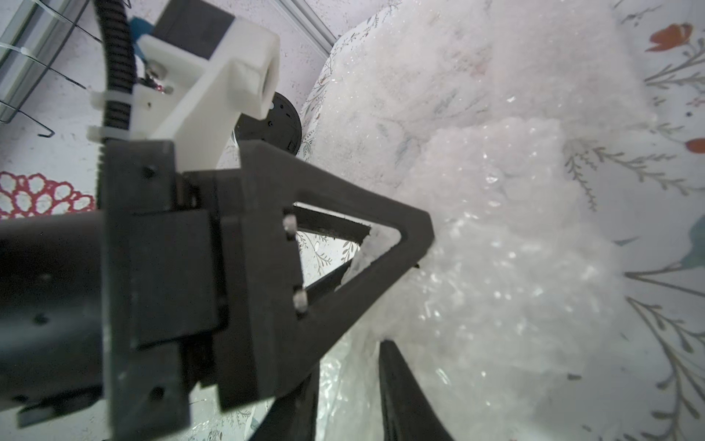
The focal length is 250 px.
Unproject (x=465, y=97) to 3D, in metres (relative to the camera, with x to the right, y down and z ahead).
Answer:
(0.103, -0.098, 0.218)

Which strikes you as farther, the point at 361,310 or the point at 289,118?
the point at 289,118

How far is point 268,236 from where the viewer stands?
0.243 ft

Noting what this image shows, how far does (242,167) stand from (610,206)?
0.171 m

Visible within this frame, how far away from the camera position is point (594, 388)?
10.6 cm

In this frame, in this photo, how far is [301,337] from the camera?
0.249 ft

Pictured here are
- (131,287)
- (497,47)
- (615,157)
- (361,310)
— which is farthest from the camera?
(497,47)

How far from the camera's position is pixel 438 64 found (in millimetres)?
261

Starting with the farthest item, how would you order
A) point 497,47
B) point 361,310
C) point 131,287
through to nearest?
point 497,47 → point 361,310 → point 131,287

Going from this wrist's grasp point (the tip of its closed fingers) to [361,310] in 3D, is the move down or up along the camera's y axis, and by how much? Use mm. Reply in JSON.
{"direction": "up", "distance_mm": 18}

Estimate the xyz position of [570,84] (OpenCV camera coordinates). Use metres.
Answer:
(0.143, -0.080, 0.159)

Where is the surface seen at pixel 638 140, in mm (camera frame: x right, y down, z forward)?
(148, -36, 126)

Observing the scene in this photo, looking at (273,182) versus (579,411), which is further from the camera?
(579,411)

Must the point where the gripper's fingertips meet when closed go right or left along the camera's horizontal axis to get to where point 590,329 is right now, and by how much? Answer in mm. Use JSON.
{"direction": "right", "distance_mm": 109}

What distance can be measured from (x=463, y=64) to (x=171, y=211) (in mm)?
265

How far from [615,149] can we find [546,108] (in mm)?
49

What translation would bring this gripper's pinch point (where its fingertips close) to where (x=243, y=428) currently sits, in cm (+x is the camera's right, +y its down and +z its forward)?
(-11.5, 16.1, 16.8)

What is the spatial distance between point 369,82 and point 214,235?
0.344m

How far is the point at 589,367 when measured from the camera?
10.9 centimetres

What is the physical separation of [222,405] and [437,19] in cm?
37.6

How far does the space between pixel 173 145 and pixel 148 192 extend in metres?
0.014

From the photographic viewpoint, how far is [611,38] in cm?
15.2

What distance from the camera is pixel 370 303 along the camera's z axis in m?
0.095

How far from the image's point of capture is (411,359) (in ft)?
0.433

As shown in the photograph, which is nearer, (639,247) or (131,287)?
(131,287)

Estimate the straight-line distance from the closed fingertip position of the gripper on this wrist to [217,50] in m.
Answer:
0.122

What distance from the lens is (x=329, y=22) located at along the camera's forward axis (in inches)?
21.59
